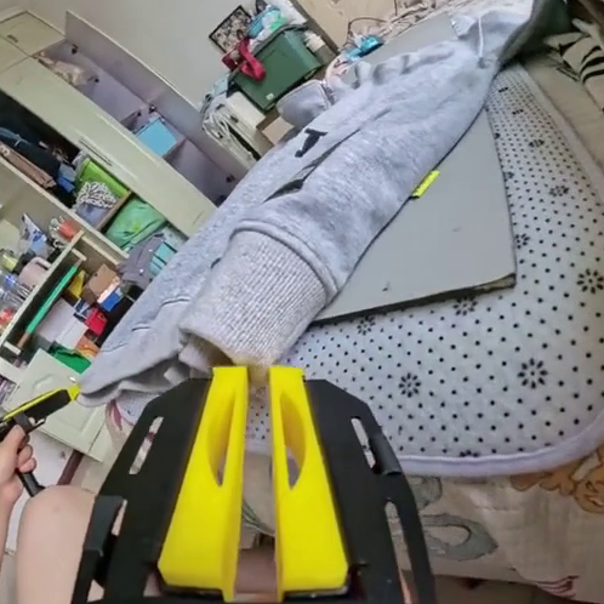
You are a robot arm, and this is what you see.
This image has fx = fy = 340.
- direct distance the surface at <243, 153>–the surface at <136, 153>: 3.5 feet
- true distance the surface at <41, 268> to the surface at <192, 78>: 7.4 feet
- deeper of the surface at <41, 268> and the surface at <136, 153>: the surface at <136, 153>
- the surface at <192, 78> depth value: 9.5 feet
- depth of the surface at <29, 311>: 7.0 feet
